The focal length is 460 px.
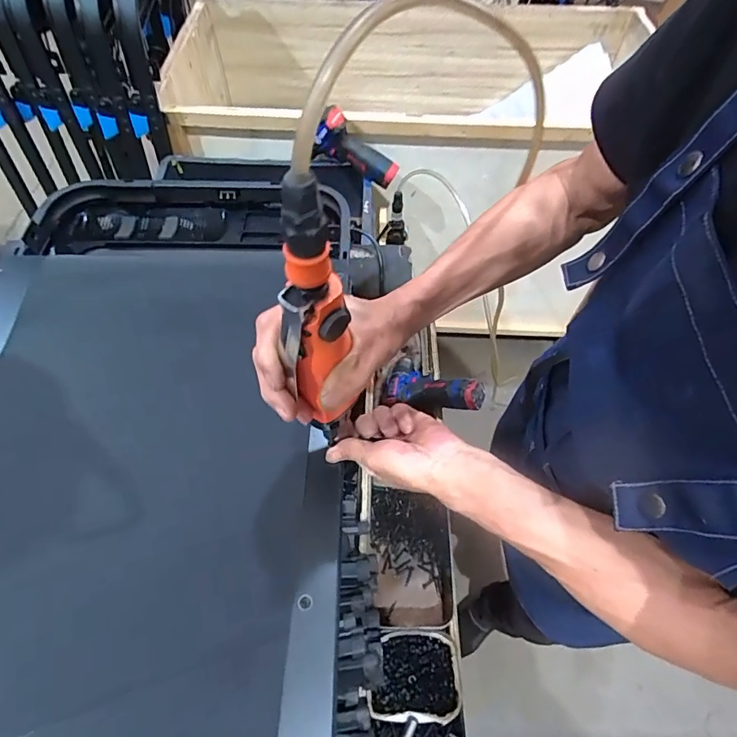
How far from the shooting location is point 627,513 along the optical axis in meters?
0.283

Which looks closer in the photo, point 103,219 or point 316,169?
point 103,219

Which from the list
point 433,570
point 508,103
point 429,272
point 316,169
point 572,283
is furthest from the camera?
point 508,103

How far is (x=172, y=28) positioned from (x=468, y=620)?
1.790 metres

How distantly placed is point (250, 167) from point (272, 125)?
0.107 m

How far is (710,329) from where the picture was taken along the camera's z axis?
23.8 centimetres

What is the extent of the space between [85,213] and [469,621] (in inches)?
47.56

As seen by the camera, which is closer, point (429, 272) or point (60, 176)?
point (429, 272)

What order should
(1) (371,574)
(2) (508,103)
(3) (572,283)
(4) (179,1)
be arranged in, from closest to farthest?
(3) (572,283) → (1) (371,574) → (4) (179,1) → (2) (508,103)

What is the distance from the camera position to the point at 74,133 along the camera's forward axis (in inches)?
40.30

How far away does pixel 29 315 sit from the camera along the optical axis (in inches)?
21.48

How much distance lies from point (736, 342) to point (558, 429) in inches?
10.20

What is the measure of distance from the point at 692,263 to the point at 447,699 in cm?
61.5

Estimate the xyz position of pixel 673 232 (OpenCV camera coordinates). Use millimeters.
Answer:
(186, -83, 280)

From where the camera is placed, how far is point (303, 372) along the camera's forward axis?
326mm

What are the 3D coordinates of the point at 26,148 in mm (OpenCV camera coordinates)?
(-776, -499, 1043)

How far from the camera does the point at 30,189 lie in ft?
3.683

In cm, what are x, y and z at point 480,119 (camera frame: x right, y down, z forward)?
(36.7, -81.8, 150.8)

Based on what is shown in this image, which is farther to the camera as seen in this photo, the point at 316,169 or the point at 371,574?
the point at 316,169

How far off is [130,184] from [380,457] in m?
0.626

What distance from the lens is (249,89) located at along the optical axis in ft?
4.921

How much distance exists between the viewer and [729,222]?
240 mm

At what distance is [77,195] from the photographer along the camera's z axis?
29.49 inches
